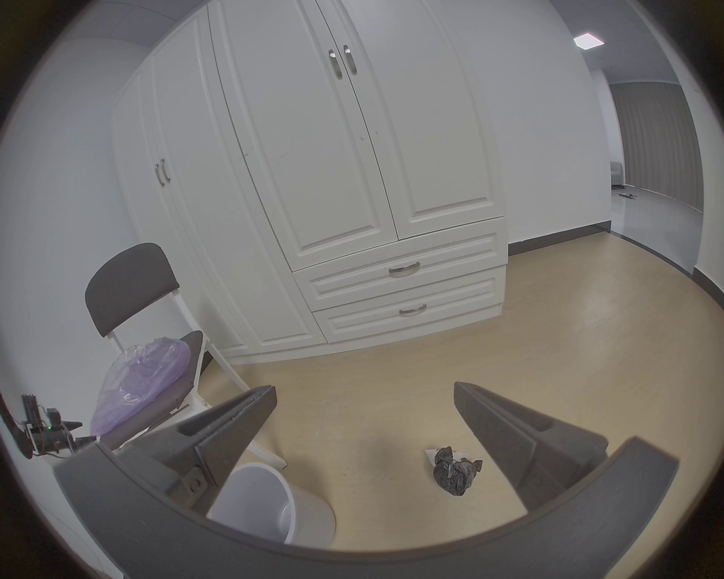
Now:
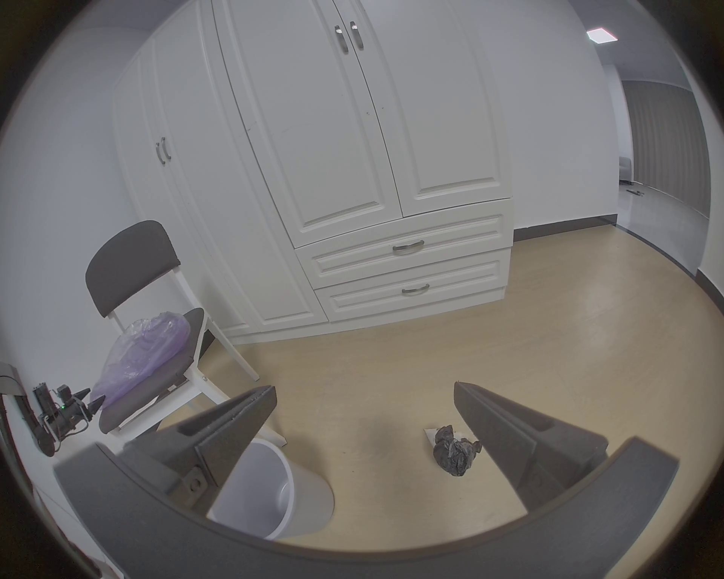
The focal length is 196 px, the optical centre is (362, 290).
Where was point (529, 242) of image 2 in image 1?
[524, 255]
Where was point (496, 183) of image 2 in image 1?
[489, 203]
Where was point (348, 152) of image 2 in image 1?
[343, 177]
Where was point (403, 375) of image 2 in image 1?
[402, 396]
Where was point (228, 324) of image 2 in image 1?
[226, 345]
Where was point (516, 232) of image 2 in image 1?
[511, 246]
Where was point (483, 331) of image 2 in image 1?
[482, 349]
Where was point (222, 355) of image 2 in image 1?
[220, 376]
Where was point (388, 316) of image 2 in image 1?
[387, 336]
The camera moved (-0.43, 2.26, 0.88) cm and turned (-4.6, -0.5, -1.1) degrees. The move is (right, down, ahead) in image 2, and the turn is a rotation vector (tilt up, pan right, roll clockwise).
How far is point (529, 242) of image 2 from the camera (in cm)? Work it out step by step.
In image 1: (524, 255)
Lens distortion: too large to triangulate
Estimated depth ~ 107.8 cm
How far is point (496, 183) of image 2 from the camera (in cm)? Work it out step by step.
In image 1: (489, 203)
Lens distortion: too large to triangulate
Estimated depth ~ 51.1 cm
